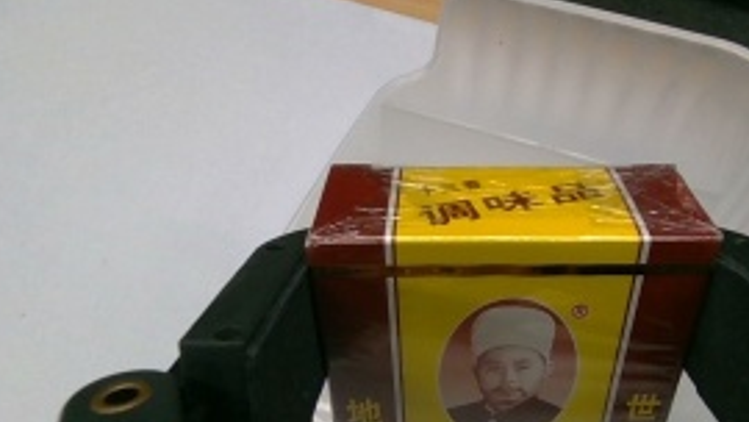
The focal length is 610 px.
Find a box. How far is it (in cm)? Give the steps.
Location: (509, 279)
Opposite edges: (331, 360), (681, 360)
Span in pixels = 681 - 331 = 350 px
True span ≈ 5.2 cm
Distance = focal length × true span / span in pixels = 610 × 5.2 / 350 = 9.1 cm
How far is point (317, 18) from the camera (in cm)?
35.7
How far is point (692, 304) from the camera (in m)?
0.085
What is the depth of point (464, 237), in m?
0.080
